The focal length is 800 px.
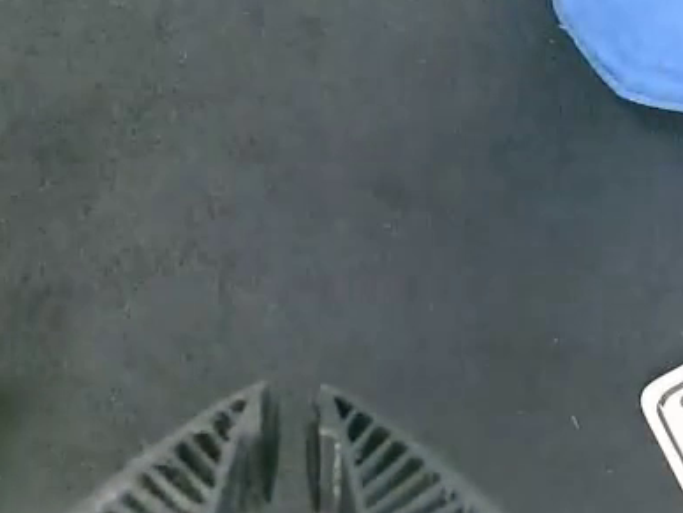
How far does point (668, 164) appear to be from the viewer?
28.0cm

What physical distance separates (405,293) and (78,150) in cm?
11.6

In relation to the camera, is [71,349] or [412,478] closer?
[412,478]

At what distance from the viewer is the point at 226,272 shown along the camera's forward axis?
26.0 cm

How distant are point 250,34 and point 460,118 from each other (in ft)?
0.25

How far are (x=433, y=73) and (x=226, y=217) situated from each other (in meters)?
0.09

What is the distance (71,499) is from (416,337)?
0.12 metres

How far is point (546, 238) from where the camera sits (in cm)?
27.2

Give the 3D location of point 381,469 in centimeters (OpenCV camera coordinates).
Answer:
(0.6, 3.0, 11.2)

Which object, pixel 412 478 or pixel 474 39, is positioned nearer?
pixel 412 478

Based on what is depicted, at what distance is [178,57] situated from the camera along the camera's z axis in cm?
26.8

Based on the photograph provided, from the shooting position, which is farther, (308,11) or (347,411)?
(308,11)

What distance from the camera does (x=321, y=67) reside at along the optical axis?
27.3 centimetres

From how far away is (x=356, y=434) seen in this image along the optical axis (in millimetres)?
122

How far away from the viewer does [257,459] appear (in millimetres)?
123

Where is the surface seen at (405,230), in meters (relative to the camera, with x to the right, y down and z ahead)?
(0.021, -0.009, 0.268)

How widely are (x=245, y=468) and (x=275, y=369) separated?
0.14 meters

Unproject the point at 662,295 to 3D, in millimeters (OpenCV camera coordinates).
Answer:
(109, 13, 273)

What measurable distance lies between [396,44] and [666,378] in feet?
0.47

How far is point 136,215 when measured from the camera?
10.22 inches

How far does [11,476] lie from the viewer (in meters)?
0.24
